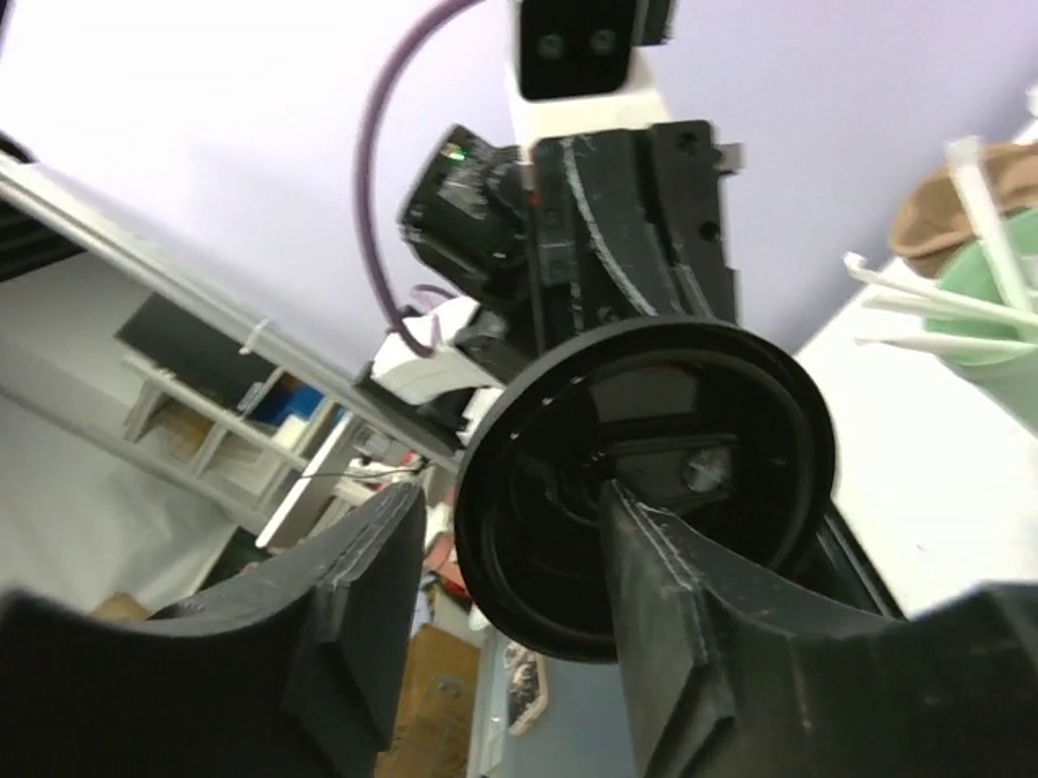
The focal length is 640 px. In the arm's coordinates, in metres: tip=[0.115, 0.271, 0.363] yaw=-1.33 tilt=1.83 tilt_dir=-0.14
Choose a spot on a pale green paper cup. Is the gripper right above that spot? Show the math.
Pale green paper cup: at (1007, 380)
Where the gripper would land: (563, 504)
Offset right in the picture ≈ 0.111 m
Offset up in the picture ≈ 0.165 m
Picture right, in the arm's axes = (cos(yaw), sin(yaw)) = (cos(-1.33), sin(-1.33)) = (0.238, -0.971)
Picture up, in the arm's axes = (-sin(yaw), cos(yaw)) = (0.971, 0.238)
Move = offset right × picture right + offset up × picture up = 0.111 × (0.238, -0.971) + 0.165 × (0.971, 0.238) = (0.187, -0.069) m
Goal = tip + move = (0.115, 0.271) + (0.187, -0.069) = (0.302, 0.202) m
Distance to move = √(0.187² + (-0.069)²) = 0.199 m
Lined up (within 0.02 m)? 0.199 ≥ 0.02, so no
